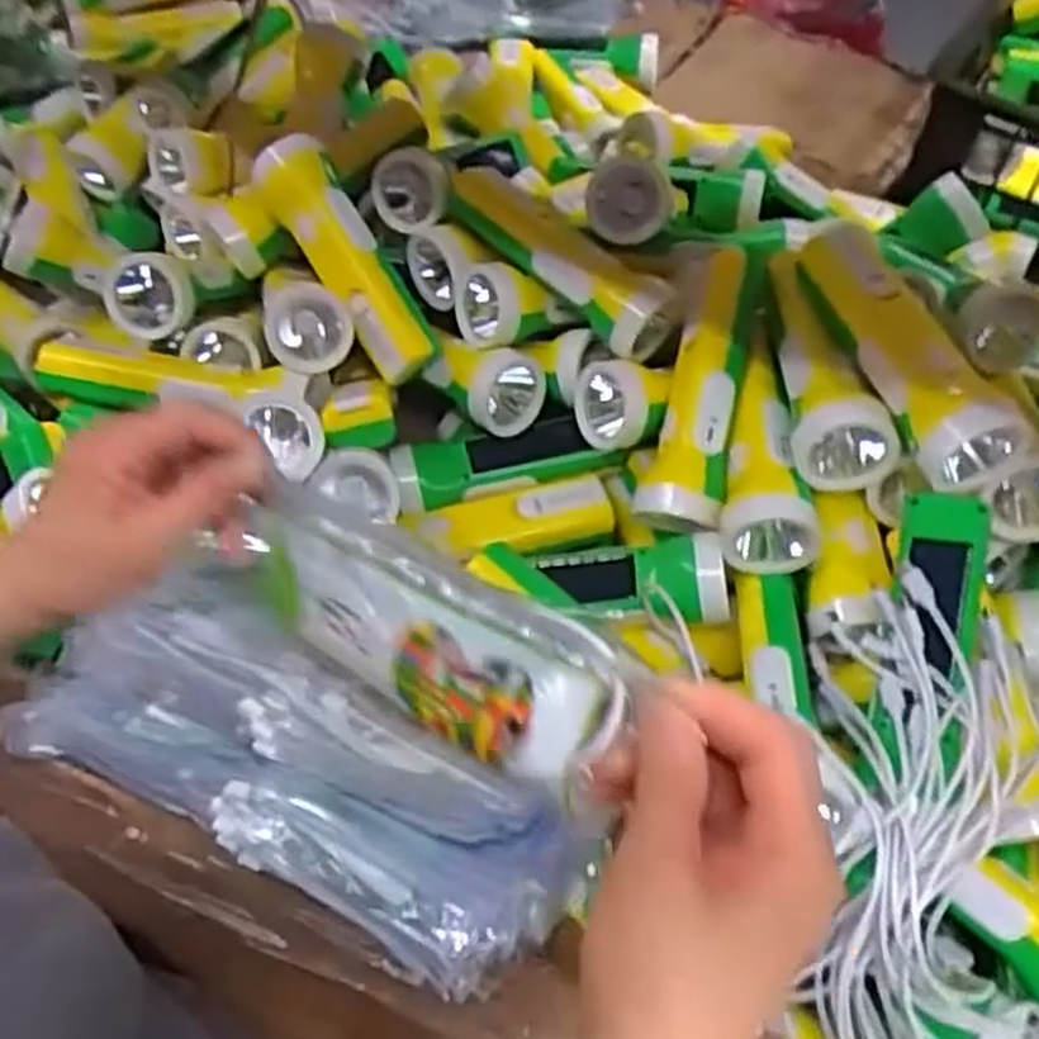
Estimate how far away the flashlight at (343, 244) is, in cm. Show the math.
Endpoints: (272, 143), (411, 377)
Actual span ≈ 17.4 cm
Apparent span = √((411 - 272)² + (377 - 143)²) = 272 px
Focal length ≈ 980 px
Distance = focal length × actual span / apparent span = 980 × 17.4 / 272 = 62.7 cm
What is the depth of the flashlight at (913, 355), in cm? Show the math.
Endpoints: (831, 221), (989, 485)
Actual span ≈ 16.7 cm
Apparent span = √((989 - 831)² + (485 - 221)²) = 308 px
Distance = focal length × actual span / apparent span = 980 × 16.7 / 308 = 53.1 cm
